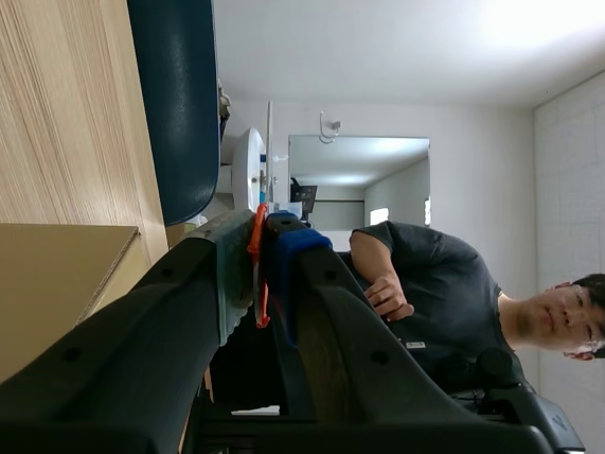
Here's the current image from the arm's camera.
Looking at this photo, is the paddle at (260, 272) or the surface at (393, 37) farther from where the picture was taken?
the surface at (393, 37)

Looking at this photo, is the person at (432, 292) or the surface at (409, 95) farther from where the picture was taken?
the surface at (409, 95)

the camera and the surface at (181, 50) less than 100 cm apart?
yes

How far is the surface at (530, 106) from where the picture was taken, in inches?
112.5 in

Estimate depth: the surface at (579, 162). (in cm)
247.8 cm

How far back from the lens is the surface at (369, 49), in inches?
83.8 in

